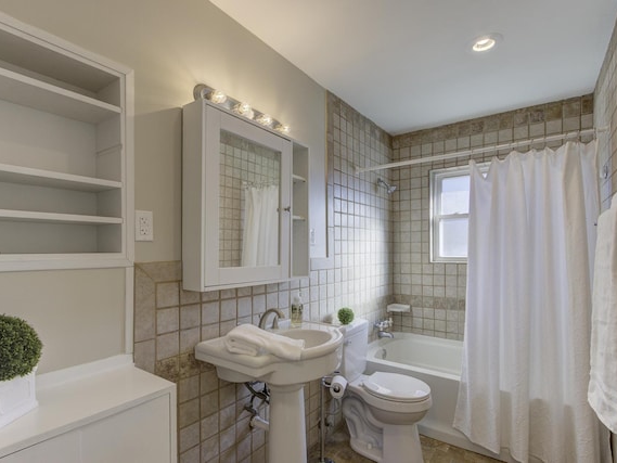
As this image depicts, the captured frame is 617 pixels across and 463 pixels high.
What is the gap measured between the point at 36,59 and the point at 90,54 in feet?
0.50

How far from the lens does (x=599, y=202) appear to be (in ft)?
6.09

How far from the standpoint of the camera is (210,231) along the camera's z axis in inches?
53.4

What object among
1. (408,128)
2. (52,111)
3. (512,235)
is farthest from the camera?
(408,128)

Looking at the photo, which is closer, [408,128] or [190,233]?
[190,233]

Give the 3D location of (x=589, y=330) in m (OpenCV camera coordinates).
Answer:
(1.54, 0.54, 1.79)

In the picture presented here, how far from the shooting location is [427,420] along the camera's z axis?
2336mm

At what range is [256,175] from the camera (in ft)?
5.33

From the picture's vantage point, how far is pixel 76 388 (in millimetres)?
997

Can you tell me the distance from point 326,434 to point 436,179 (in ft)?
7.87

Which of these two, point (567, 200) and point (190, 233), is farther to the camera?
point (567, 200)

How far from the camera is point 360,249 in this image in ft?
8.99

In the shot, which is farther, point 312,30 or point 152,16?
point 312,30

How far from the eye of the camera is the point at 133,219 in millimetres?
1220

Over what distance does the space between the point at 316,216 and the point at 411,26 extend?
47.1 inches

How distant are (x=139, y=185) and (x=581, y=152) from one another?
7.77 ft

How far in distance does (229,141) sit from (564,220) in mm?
1917

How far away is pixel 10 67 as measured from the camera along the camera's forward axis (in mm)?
1026

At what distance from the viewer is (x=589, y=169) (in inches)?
74.8

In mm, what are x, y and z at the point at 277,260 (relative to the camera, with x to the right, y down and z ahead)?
(-164, 152, 1702)

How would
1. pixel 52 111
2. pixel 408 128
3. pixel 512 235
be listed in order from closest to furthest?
pixel 52 111 → pixel 512 235 → pixel 408 128

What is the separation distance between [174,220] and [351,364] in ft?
5.16

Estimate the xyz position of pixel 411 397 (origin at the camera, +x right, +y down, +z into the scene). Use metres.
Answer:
(0.60, 0.96, 1.89)
